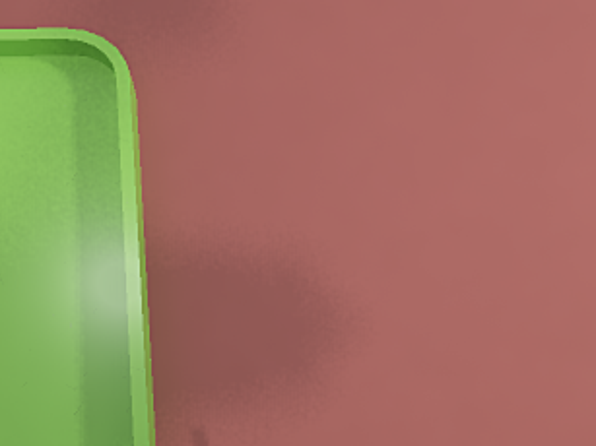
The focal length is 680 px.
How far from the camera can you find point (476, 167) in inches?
10.32

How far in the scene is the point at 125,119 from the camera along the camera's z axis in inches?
9.79

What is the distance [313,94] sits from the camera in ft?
0.89

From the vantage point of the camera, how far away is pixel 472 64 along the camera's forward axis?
0.916 feet

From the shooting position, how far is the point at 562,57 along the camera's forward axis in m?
0.28

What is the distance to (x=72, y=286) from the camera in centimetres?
23.6

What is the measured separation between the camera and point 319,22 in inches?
11.13

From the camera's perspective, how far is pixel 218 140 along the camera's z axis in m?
0.26

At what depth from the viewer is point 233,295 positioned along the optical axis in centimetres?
24.0
